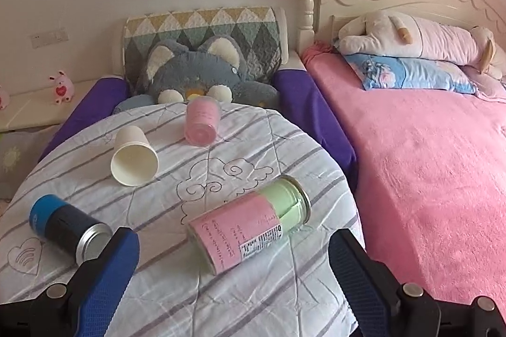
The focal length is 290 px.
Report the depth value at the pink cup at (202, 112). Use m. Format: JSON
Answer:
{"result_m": 0.493}
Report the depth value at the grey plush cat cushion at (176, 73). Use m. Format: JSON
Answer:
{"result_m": 1.052}
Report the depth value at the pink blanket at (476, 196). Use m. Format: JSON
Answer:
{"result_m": 0.543}
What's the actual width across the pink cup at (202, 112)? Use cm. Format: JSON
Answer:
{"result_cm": 5.6}
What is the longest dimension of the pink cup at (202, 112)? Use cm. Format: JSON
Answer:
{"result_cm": 9.1}
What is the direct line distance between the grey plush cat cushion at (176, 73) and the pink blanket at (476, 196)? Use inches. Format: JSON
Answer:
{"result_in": 42.0}
